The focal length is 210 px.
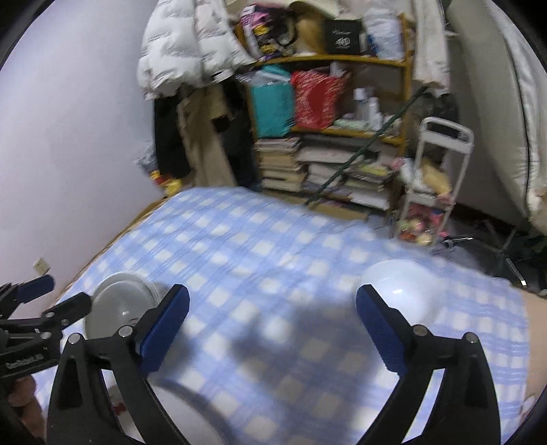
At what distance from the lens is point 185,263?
334 millimetres

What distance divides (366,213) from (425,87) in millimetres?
649

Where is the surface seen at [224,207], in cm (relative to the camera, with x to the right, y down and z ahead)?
(-10.4, -4.3, 44.3)

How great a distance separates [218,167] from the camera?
3.452 ft

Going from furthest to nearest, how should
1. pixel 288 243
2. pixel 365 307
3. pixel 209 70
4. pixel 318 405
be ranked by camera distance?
pixel 209 70 → pixel 288 243 → pixel 318 405 → pixel 365 307

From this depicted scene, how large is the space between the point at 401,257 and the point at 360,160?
0.698 meters

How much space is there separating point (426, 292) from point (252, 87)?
889mm

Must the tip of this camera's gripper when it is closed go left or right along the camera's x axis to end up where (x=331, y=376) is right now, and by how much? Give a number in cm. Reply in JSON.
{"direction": "right", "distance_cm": 6.4}

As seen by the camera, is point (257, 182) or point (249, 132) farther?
point (257, 182)

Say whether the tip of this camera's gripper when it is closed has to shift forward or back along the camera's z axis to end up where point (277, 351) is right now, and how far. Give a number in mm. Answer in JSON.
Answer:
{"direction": "forward", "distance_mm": 85}

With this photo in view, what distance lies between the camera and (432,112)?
0.442 m

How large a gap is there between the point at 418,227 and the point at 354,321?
29.72 inches

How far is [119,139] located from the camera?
0.844m

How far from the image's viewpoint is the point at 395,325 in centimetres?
6.6

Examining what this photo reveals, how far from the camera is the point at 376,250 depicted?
12.29 inches

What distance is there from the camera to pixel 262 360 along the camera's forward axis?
0.207 m

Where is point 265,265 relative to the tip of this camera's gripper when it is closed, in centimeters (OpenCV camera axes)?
(-1.3, 2.1, 18.6)

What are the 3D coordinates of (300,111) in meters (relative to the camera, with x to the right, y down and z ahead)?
(0.117, -0.494, 0.797)

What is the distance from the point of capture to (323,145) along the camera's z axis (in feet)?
3.039

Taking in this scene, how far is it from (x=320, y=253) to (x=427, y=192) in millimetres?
571

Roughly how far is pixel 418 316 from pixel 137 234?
0.557 meters

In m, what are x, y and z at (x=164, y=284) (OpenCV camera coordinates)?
(-0.174, 0.092, 0.298)

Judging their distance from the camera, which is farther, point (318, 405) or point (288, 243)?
point (288, 243)

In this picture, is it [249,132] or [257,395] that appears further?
[249,132]

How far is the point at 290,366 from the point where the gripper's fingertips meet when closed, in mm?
140

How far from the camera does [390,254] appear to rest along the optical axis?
0.303 m

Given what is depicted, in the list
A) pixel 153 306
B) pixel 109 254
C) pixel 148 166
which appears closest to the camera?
pixel 153 306
